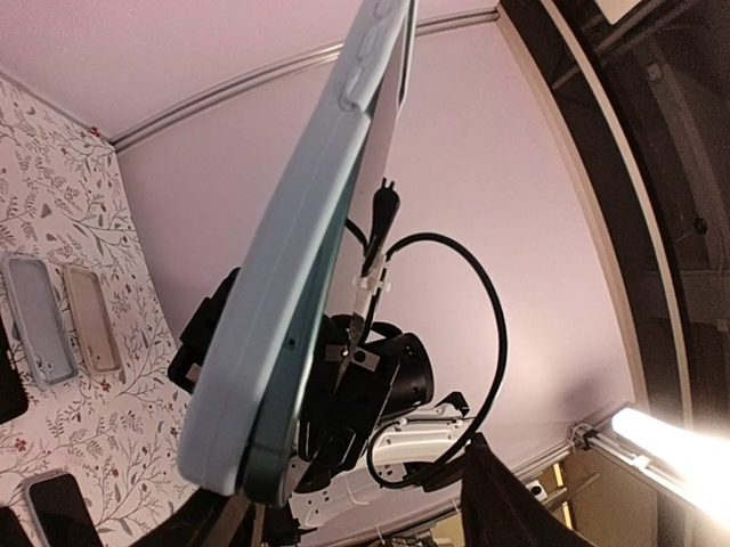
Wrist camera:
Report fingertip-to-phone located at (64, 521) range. 36.2 centimetres.
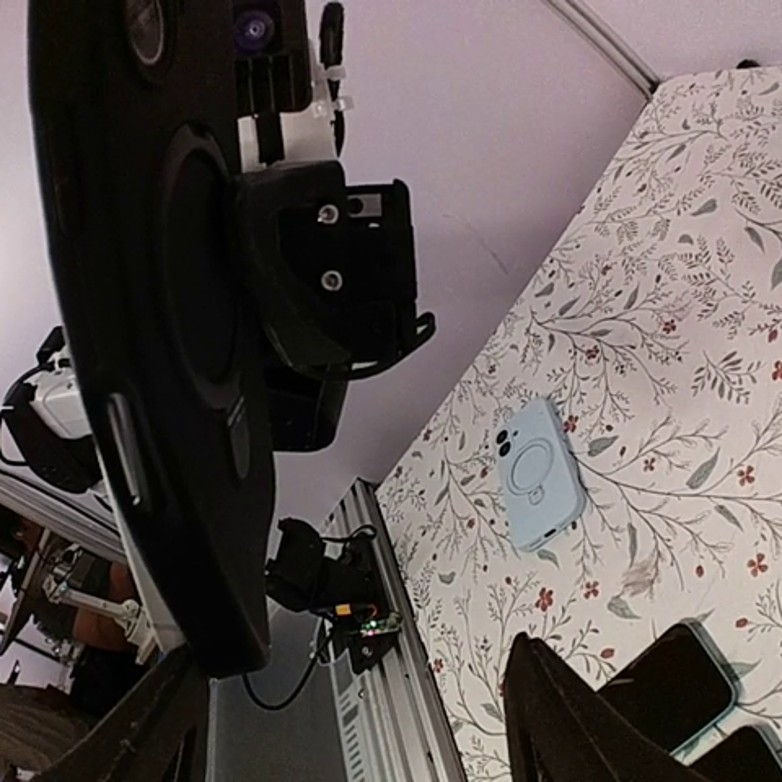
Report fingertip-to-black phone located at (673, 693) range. 28.3 centimetres.
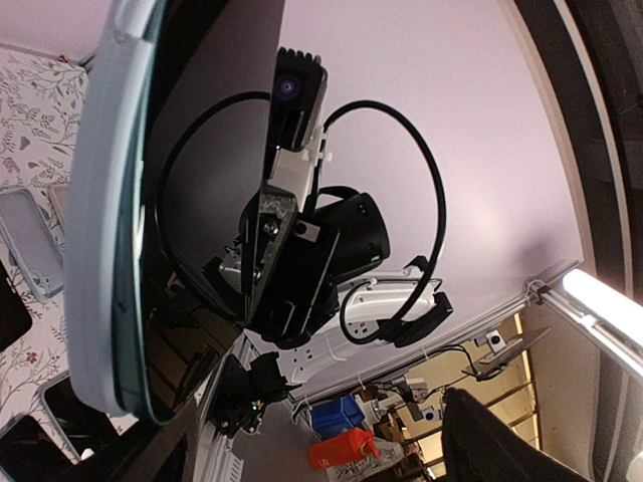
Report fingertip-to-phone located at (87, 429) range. 35.9 centimetres.
